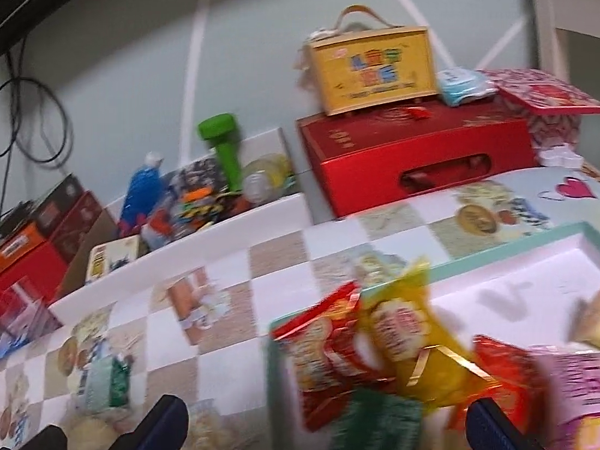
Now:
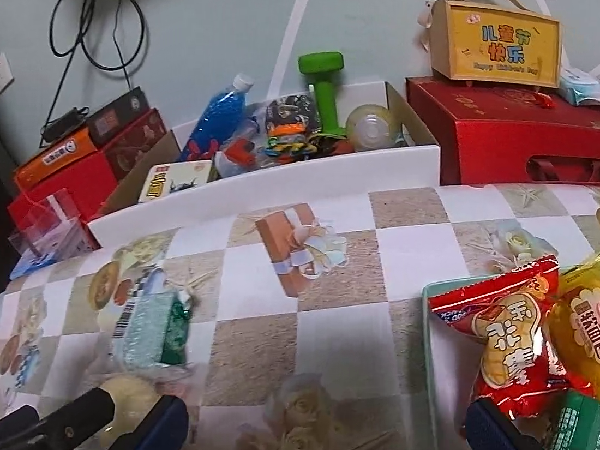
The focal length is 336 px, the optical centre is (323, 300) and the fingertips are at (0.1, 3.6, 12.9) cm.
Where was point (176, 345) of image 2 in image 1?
[121, 393]
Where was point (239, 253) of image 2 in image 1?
[157, 317]
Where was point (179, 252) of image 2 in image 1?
[117, 322]
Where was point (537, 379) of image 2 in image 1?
[345, 381]
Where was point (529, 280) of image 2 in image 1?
[334, 304]
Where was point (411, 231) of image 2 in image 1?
[278, 275]
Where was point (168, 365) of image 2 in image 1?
[115, 407]
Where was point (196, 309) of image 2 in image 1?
[132, 364]
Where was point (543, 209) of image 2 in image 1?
[398, 226]
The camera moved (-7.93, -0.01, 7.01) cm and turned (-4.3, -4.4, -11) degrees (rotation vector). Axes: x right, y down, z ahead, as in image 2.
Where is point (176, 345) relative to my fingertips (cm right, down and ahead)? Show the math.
Same point in image 1: (121, 393)
Lens distortion: too large to triangulate
Estimated depth ~ 21.3 cm
Right of the camera ~ -10.1 cm
Down from the camera ~ 3.1 cm
Offset = (right, down, depth) - fingertips = (-10.1, 3.1, 21.3) - (0.1, 3.6, 12.9) = (-10.2, -0.5, 8.4) cm
If I closed now, would that point be between the fingertips? no
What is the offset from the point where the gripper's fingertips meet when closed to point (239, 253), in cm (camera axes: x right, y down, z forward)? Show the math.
Same point in image 1: (157, 317)
Lens distortion: too large to triangulate
Estimated depth ~ 26.1 cm
Right of the camera ~ -6.7 cm
Down from the camera ~ -3.8 cm
Offset = (right, down, depth) - fingertips = (-6.7, -3.8, 26.1) - (0.1, 3.6, 12.9) = (-6.8, -7.4, 13.2) cm
If I closed now, would that point be between the fingertips? no
